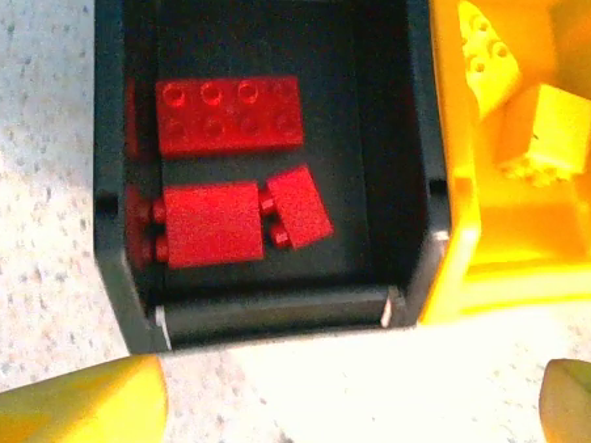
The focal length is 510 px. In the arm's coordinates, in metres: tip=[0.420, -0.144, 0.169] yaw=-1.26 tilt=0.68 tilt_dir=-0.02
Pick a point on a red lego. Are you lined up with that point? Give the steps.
Red lego: pixel (209, 117)
Where the gripper would land if lowered straight down: (278, 329)
Error right in the image ≈ -0.033 m
Error up in the image ≈ 0.090 m
Image right, in the arm's axes = (cos(yaw), sin(yaw)) = (cos(-1.26), sin(-1.26)) = (0.306, -0.952)
Image up, in the arm's axes = (-sin(yaw), cos(yaw)) = (0.952, 0.306)
Move = error right × image right + error up × image up = -0.033 × (0.306, -0.952) + 0.090 × (0.952, 0.306) = (0.076, 0.059) m
New position = tip + move = (0.420, -0.144) + (0.076, 0.059) = (0.496, -0.085) m
Length of the move = √(0.076² + 0.059²) = 0.096 m
Lined up (within 0.02 m)? 0.096 ≥ 0.02, so no
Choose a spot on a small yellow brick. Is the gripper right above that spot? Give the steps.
Small yellow brick: pixel (547, 123)
Where the gripper would land if lowered straight down: (278, 329)
Error right in the image ≈ 0.128 m
Error up in the image ≈ 0.097 m
Image right, in the arm's axes = (cos(yaw), sin(yaw)) = (cos(-1.26), sin(-1.26)) = (0.306, -0.952)
Image up, in the arm's axes = (-sin(yaw), cos(yaw)) = (0.952, 0.306)
Move = error right × image right + error up × image up = 0.128 × (0.306, -0.952) + 0.097 × (0.952, 0.306) = (0.132, -0.092) m
New position = tip + move = (0.420, -0.144) + (0.132, -0.092) = (0.552, -0.236) m
Length of the move = √(0.132² + (-0.092)²) = 0.161 m
Lined up (within 0.02 m)? 0.161 ≥ 0.02, so no
